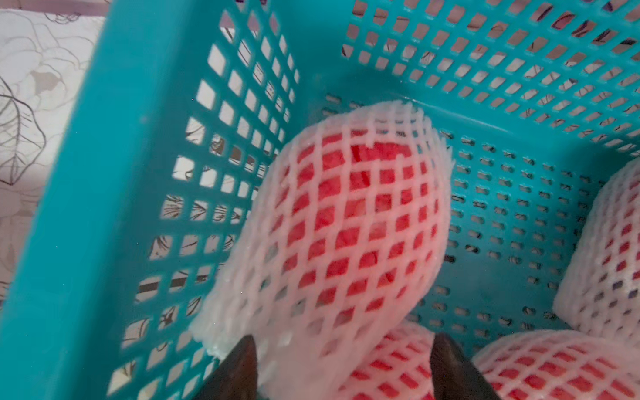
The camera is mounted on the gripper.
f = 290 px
Operator: The spot at pixel column 590, row 296: less than 0.07 m from camera? Format: JSON
Robot: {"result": false}
Operator: Roughly how far is the spot at pixel column 590, row 296 from the spot at pixel column 337, row 297 in the actual scene in meters? No need to be exact. Format: JSON
Robot: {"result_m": 0.16}
Operator: Distance of the spot at pixel column 58, row 87 relative to the spot at pixel column 611, row 200 in meters? No need to be exact. Format: JSON
Robot: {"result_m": 0.32}
Operator: quick q: the spot at pixel column 187, row 247 under 0.2 m from the cam? Format: JSON
Robot: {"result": true}
